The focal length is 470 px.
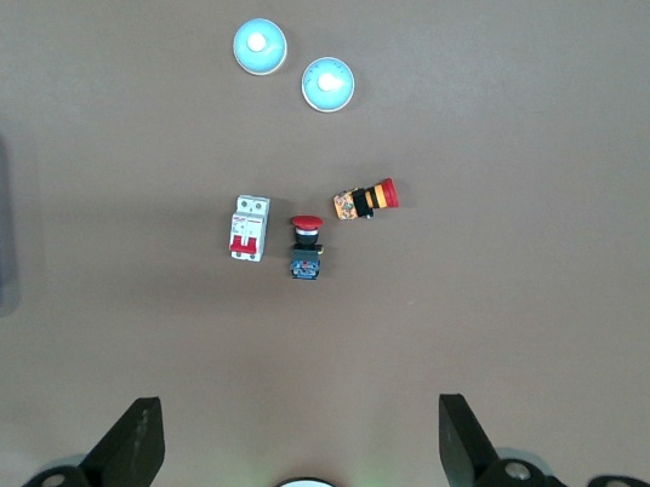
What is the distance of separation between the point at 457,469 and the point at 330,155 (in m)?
0.497

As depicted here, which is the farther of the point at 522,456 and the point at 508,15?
the point at 522,456

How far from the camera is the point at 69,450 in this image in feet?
2.350

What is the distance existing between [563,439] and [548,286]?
23.8cm

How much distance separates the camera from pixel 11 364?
2.246ft

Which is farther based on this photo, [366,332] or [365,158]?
[366,332]

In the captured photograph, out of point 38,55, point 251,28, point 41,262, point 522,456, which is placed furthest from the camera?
point 522,456

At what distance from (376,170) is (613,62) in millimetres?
311

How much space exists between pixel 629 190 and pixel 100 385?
0.772m

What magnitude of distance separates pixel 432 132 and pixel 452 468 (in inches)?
19.67

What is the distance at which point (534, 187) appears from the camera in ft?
1.937

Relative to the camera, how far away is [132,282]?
0.645 meters

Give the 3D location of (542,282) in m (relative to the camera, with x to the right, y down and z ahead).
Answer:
(0.290, 0.053, 0.620)

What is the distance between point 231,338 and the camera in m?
0.659

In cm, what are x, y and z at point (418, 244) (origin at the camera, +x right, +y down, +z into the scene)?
(12.3, 0.1, 61.5)

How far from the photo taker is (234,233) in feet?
1.821

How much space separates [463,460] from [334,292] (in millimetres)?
516

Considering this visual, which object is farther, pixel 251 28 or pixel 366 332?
pixel 366 332

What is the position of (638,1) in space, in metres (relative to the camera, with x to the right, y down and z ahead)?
(0.366, -0.283, 0.532)

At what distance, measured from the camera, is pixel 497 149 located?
22.88 inches

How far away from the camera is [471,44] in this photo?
1.815ft

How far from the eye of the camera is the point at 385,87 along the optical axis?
57.1cm

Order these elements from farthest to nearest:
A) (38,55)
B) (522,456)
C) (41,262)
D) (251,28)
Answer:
(522,456) → (41,262) → (38,55) → (251,28)
